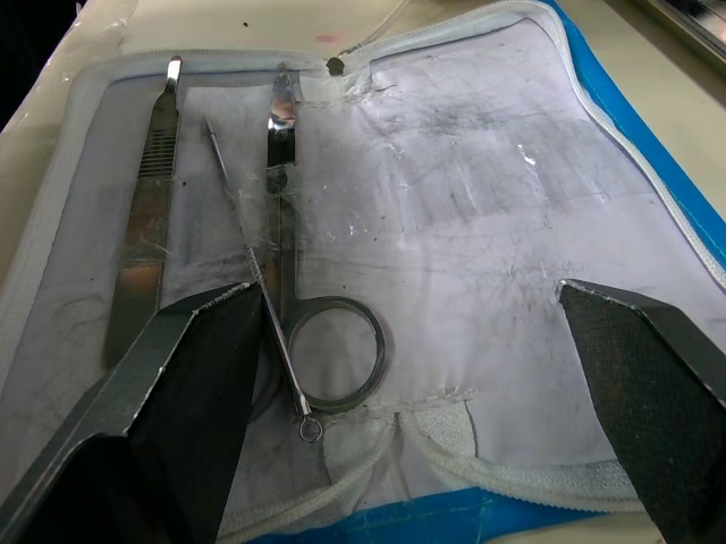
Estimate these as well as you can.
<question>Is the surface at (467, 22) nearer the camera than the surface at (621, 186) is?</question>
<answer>no</answer>
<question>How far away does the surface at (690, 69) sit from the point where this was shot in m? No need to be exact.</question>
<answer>0.16</answer>
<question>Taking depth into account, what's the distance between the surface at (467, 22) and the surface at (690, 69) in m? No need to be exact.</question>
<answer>0.08</answer>
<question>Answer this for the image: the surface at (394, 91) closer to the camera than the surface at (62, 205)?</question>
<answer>no</answer>
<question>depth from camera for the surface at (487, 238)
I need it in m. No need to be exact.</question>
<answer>0.12</answer>
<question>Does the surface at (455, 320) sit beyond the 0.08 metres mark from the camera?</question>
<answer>yes</answer>
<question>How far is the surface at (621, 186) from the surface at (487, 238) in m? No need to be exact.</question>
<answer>0.04</answer>
